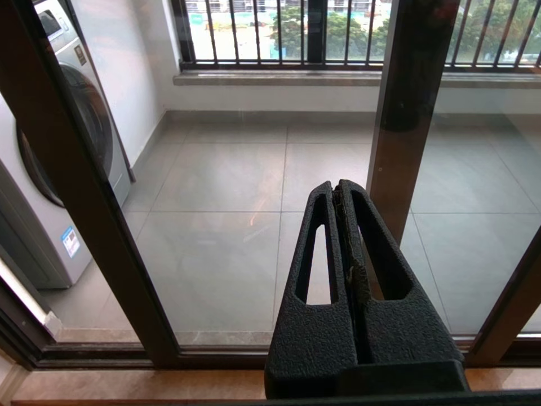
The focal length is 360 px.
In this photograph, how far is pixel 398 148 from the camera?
0.543 metres

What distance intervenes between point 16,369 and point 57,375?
0.115m

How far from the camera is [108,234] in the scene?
0.709 m

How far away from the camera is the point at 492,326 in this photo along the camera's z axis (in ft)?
2.533

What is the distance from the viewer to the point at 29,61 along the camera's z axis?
499 millimetres

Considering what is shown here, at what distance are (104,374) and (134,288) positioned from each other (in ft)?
1.915

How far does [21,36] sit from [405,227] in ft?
2.104

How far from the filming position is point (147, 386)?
1.163 meters

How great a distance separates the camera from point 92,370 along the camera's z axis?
1232 mm

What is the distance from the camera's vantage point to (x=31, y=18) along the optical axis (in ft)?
1.556

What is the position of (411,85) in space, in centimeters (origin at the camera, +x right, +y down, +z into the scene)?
(19.1, -15.9, 47.5)

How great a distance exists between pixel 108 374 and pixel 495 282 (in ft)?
3.842

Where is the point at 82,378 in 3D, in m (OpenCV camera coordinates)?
(-0.596, 0.559, 1.209)

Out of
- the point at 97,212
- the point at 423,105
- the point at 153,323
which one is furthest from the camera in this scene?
the point at 153,323

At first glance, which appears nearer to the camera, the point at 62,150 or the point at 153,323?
the point at 62,150

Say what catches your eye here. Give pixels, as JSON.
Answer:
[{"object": "balcony floor", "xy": [227, 186]}]

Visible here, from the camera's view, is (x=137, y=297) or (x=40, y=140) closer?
(x=40, y=140)

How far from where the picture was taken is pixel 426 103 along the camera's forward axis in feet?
1.601
